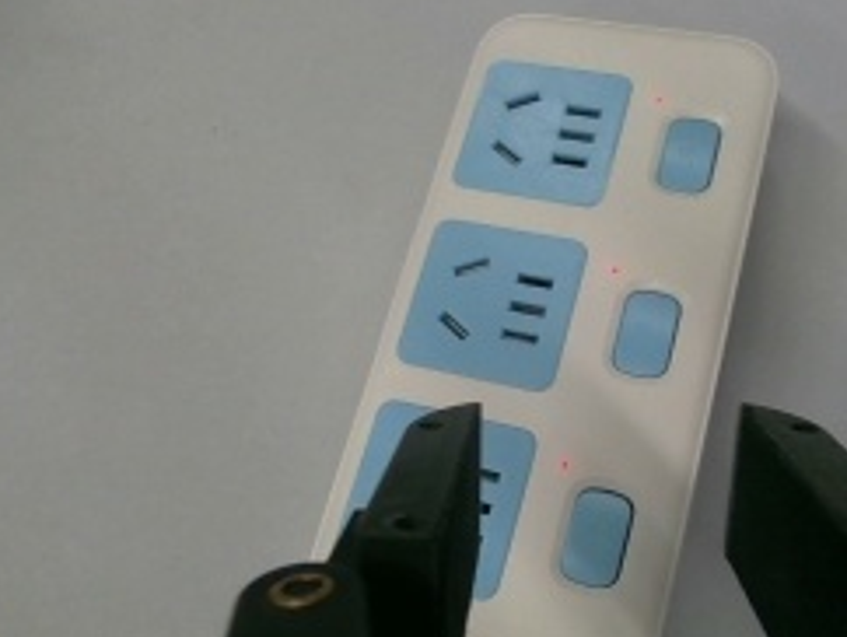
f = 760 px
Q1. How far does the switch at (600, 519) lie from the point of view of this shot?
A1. 14.5 cm.

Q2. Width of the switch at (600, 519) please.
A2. 1.1 cm.

